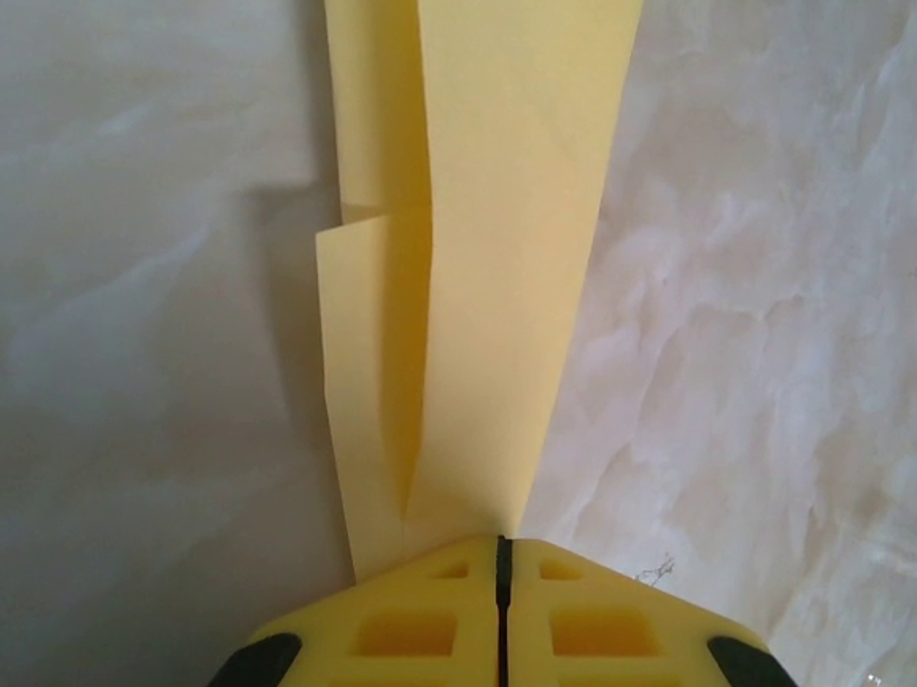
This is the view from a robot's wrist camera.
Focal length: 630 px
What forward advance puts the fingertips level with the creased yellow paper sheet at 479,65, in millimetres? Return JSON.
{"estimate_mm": 17}
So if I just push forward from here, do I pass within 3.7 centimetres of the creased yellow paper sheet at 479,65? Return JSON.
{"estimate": false}
